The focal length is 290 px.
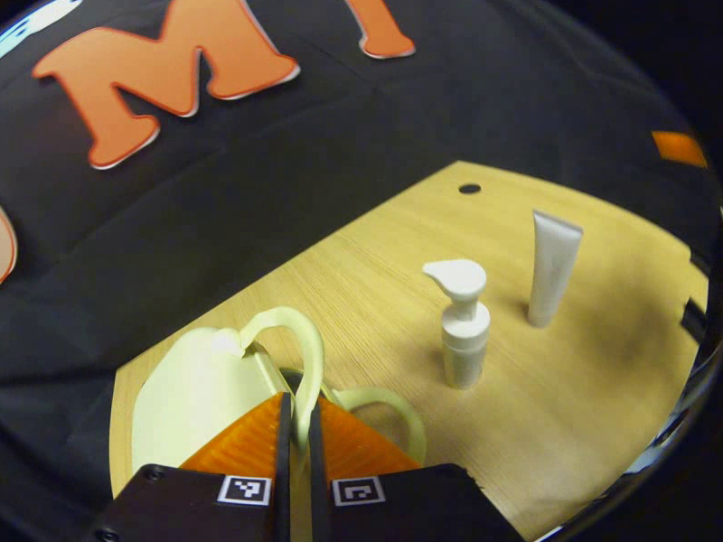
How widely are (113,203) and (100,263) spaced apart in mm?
131

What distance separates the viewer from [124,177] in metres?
0.313

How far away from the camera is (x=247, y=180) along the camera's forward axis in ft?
1.448

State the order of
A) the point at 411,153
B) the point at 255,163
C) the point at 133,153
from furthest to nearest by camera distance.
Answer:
1. the point at 411,153
2. the point at 255,163
3. the point at 133,153

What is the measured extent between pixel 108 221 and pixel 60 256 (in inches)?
5.00

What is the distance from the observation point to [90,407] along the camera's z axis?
424 millimetres

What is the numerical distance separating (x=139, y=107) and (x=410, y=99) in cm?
52.8

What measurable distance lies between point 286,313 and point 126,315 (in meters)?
0.520

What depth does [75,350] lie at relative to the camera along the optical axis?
0.372m

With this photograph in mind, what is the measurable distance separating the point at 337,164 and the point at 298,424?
0.523 m

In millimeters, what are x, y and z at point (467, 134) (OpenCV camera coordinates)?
(322, -430, 698)

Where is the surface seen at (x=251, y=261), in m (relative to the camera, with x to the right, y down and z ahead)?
(-0.216, -0.023, 0.541)

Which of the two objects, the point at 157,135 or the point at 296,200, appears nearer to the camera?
the point at 157,135

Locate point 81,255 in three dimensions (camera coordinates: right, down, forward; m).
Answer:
(-0.474, -0.039, 0.324)

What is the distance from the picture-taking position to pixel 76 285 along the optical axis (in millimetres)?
331

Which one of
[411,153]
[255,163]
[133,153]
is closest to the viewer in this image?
[133,153]

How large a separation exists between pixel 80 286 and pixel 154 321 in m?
0.185

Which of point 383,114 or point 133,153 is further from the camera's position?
point 383,114

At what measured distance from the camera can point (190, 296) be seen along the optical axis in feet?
1.650

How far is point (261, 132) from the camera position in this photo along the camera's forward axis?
0.400 m

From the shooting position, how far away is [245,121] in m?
0.373

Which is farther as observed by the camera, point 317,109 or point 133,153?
point 317,109

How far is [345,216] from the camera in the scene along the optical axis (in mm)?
608
